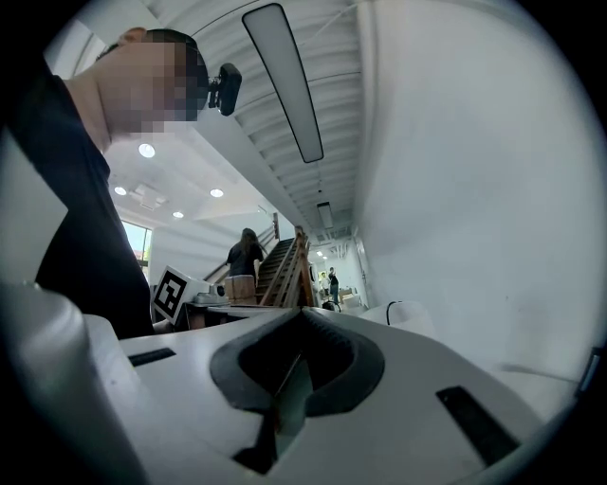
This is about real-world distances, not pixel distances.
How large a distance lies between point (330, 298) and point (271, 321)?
4.24m

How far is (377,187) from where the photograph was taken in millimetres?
1388

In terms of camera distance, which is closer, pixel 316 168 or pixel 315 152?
pixel 315 152

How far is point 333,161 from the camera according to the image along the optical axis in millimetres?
1751

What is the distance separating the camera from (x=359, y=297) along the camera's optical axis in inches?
140.18

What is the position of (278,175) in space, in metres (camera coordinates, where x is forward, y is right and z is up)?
(1.887, -0.350, 0.863)

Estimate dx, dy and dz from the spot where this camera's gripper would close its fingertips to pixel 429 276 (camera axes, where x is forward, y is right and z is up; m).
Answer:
(0.638, 0.835, -0.203)

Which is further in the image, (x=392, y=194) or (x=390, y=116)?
(x=392, y=194)

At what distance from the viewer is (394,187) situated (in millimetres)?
1021

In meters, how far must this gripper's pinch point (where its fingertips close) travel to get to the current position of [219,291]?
0.16

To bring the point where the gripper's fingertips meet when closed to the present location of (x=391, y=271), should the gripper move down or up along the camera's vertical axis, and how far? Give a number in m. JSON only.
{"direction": "down", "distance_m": 0.341}

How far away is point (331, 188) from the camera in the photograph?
2.35 m

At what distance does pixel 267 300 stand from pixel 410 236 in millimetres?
1341

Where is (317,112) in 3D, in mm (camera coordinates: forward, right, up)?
(1084, 130, 1177)

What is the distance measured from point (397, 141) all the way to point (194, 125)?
58.89 inches

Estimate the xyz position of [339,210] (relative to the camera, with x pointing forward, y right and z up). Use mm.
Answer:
(3182, 815, 611)

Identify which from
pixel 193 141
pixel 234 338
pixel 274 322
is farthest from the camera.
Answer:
pixel 193 141

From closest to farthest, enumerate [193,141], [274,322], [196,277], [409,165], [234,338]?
[234,338]
[274,322]
[409,165]
[193,141]
[196,277]

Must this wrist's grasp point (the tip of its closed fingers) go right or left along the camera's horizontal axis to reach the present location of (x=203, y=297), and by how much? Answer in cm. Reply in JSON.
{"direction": "left", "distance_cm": 12.3}

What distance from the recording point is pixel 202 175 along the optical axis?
6.374 ft

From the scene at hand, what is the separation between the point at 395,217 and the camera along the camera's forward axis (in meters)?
1.14

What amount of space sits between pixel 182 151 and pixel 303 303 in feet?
10.62

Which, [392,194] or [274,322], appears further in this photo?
[392,194]

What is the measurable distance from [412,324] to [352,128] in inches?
69.00

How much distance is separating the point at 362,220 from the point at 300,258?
1426 mm

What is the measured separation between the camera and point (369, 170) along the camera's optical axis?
1.45 meters

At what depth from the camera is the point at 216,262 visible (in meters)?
2.45
